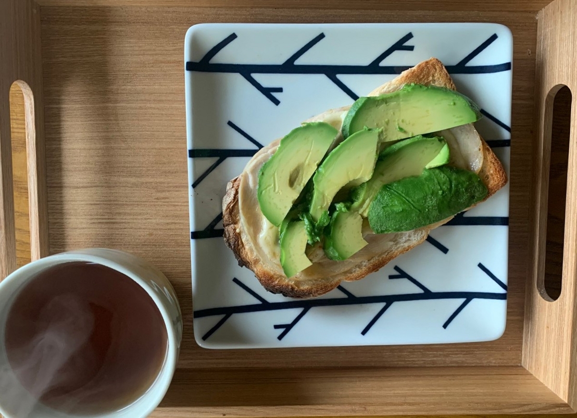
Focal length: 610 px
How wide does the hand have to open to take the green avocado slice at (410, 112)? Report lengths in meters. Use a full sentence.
The real width of the green avocado slice at (410, 112) is roughly 0.029 meters.
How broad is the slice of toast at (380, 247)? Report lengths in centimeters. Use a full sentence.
The width of the slice of toast at (380, 247) is 9.9 centimeters.
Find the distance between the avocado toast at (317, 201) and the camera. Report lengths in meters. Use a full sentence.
From the viewpoint of this photo, the avocado toast at (317, 201) is 0.345 meters away.
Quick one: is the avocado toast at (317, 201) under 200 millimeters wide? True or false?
True
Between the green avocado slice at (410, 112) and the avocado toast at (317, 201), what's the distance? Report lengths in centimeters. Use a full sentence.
The vector from the green avocado slice at (410, 112) to the avocado toast at (317, 201) has a length of 7.4 centimeters.
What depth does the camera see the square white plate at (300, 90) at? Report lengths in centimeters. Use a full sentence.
The distance between the lens and the square white plate at (300, 90) is 37.7 centimeters.
